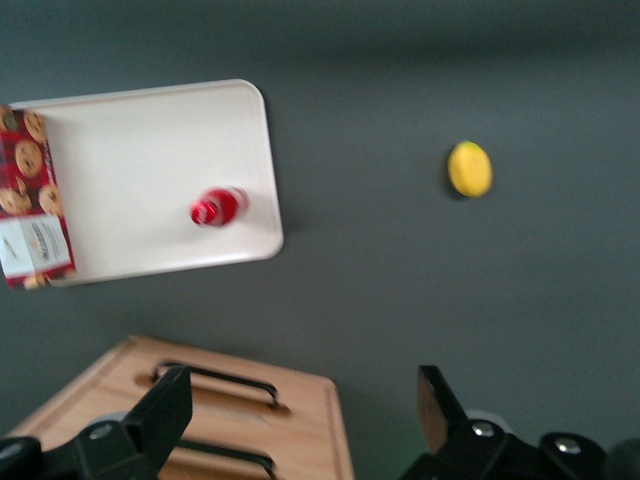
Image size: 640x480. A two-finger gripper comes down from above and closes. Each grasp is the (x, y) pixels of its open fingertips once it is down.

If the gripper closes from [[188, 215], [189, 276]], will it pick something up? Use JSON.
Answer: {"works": false, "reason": "finger_hits_object"}

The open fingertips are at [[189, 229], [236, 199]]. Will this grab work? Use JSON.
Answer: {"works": true}

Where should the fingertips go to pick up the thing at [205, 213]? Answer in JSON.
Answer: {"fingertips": [[202, 234], [217, 185]]}

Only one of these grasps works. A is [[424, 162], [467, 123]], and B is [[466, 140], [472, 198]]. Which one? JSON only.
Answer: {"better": "B", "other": "misses"}

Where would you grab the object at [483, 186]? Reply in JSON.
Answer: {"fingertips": [[465, 199], [466, 140]]}

